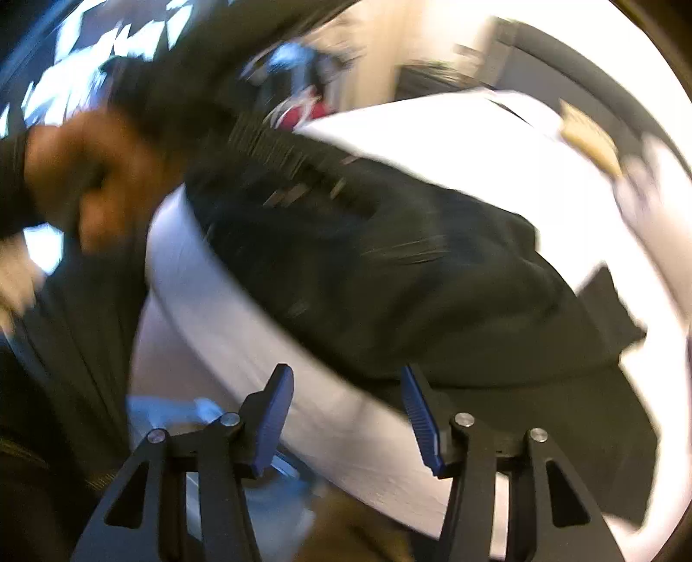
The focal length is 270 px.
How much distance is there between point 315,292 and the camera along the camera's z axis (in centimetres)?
20.9

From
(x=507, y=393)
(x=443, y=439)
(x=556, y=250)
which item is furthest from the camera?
(x=556, y=250)

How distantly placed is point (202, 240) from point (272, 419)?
0.211 meters

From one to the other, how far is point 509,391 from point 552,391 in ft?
0.166

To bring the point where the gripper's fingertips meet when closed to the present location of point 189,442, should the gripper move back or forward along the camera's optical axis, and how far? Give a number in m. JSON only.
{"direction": "back", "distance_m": 0.066}

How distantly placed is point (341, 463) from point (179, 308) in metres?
0.183

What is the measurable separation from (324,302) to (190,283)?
0.410ft

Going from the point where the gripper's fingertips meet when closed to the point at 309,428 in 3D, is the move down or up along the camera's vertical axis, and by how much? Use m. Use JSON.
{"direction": "down", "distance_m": 0.055}

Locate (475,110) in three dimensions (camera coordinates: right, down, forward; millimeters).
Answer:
(474, -686, 697)

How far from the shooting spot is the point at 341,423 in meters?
0.175

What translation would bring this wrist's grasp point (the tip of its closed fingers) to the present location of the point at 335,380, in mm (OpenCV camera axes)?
(-8, 24, 60)

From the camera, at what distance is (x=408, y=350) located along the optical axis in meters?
0.190

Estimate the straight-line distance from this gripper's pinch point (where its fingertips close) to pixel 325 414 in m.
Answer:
0.068

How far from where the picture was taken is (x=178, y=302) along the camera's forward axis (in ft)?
0.668

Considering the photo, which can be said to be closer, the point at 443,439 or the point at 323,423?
the point at 443,439

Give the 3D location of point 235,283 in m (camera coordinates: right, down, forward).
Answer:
(-0.094, -0.013, 0.215)

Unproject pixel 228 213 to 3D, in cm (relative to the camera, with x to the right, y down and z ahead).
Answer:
(-11.6, -8.5, 23.9)

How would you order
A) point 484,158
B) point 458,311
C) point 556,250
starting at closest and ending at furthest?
point 458,311 → point 556,250 → point 484,158

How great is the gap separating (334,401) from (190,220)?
229 mm

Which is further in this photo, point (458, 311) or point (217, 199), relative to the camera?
point (217, 199)

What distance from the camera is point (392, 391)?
185 millimetres

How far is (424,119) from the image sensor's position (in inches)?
20.35

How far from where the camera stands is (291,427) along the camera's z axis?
0.169 meters

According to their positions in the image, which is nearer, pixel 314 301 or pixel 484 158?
pixel 314 301

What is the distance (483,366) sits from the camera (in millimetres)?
164

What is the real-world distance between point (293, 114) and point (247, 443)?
130.3cm

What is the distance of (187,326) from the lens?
0.195 m
